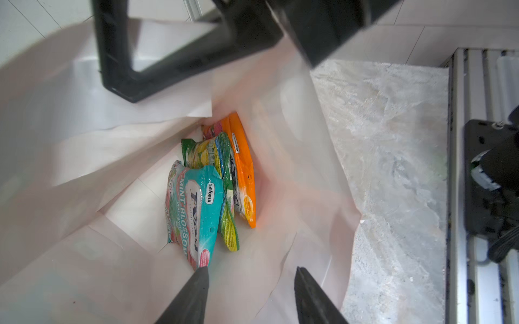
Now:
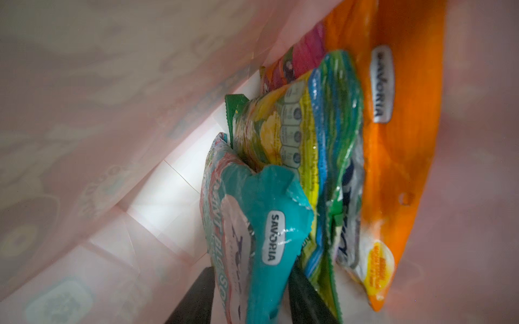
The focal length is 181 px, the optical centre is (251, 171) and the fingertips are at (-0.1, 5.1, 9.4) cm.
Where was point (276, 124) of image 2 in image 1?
[206, 153]
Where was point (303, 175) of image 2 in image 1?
[216, 170]
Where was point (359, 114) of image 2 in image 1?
[230, 150]
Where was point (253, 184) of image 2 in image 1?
[200, 172]
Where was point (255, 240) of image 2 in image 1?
[202, 195]
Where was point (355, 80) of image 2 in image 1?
[227, 140]
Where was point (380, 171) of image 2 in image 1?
[241, 168]
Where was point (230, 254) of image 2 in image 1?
[190, 211]
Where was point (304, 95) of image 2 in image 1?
[214, 144]
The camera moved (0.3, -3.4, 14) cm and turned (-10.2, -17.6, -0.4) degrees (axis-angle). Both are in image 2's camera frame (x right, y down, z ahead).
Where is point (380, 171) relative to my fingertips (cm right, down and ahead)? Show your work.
Match in image 1: (241, 168)
Lens distortion: small
Without the rotation = (241, 168) rotated by (10.2, 17.6, 0.4) degrees = (298, 135)
Disparity in x = 298 - 380 = -82 px
Pixels from centre = 298 - 251 = 47 px
Depth = (focal length × move right - pixels from centre × move ahead) / disparity = (181 × 0.3 - 47 × 14) / (-82) = (54.3 - 658) / (-82) = -603.7 / (-82) = 7.4 cm
Right of the camera = (x - centre x) × depth / focal length = (380 - 251) × 7.4 / 181 = 5.3 cm
Down from the camera = (y - centre y) × depth / focal length = (171 - 171) × 7.4 / 181 = 0.0 cm
Offset = (right, down, depth) - fingertips = (5.3, 0.0, 7.4) - (-0.1, 5.1, 9.4) = (5.4, -5.1, -2.0) cm
Would closing now pinch that exact spot? no
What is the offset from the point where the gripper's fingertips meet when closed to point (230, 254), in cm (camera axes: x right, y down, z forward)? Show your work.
Match in image 1: (190, 211)
Lens distortion: small
Without the rotation = (190, 211) rotated by (10.2, 17.6, 0.4) degrees = (248, 177)
Disparity in y = 177 - 254 = -77 px
Pixels from centre = 177 - 171 = 6 px
Depth = (focal length × move down - pixels from centre × move ahead) / disparity = (181 × (-3.4) - 6 × 14) / (-77) = (-615.4 - 84) / (-77) = -699.4 / (-77) = 9.1 cm
Right of the camera ≈ -1.0 cm
Down from the camera ≈ 3.9 cm
Offset = (right, down, depth) - fingertips = (-1.0, 3.9, 9.1) - (-0.1, 5.1, 9.4) = (-0.9, -1.2, -0.3) cm
Would closing now pinch that exact spot? maybe
